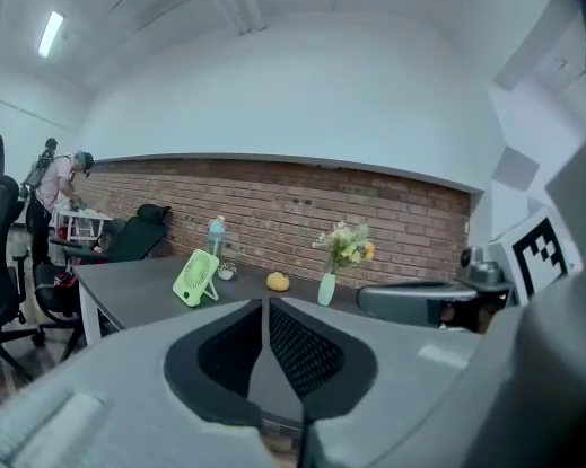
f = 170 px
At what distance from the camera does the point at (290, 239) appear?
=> 1028 millimeters.
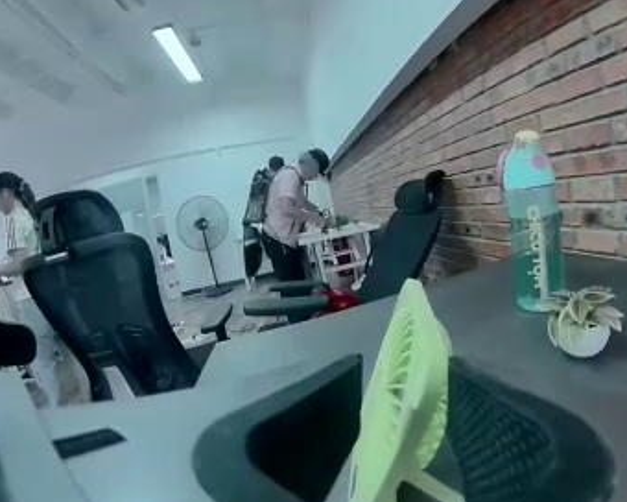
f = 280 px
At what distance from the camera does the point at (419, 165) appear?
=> 1208 millimeters.
